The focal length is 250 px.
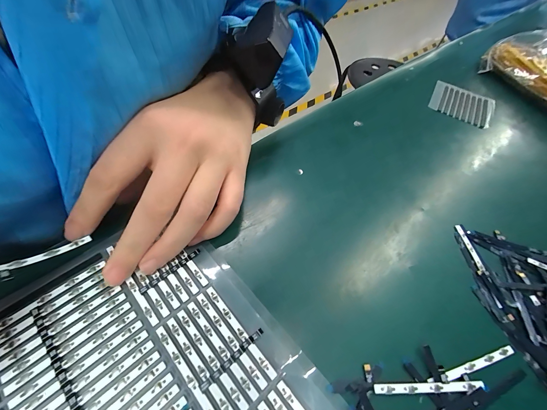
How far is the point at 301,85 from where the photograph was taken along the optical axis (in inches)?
9.73

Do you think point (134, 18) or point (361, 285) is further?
point (361, 285)

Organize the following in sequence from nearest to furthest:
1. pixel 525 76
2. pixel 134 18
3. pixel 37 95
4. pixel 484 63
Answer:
pixel 37 95
pixel 134 18
pixel 525 76
pixel 484 63

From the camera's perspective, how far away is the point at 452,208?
204 millimetres

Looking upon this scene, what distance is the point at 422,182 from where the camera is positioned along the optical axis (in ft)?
0.715

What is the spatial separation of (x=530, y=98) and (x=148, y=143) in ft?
1.420

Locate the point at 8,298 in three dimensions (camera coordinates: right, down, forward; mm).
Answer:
(-147, 52, 137)

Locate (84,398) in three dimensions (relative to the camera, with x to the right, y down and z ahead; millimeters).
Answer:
(-90, 92, 117)

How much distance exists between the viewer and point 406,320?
0.489 feet

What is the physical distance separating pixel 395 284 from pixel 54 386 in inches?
7.64

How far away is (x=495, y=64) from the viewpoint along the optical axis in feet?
1.125

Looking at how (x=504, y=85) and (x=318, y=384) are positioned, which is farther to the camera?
(x=504, y=85)

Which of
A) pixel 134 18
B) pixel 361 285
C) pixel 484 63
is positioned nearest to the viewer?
pixel 134 18

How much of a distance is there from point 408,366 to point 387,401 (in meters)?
0.022

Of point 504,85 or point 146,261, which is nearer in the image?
point 146,261

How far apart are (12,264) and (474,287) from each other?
0.269 m

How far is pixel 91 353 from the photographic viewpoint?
0.416 ft

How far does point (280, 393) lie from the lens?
124 mm

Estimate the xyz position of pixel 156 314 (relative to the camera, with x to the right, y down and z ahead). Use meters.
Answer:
(-0.066, 0.062, 0.139)

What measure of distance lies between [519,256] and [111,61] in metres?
0.287

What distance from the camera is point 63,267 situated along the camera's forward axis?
0.151 metres

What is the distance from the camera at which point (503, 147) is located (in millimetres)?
250

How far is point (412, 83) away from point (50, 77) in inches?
13.87
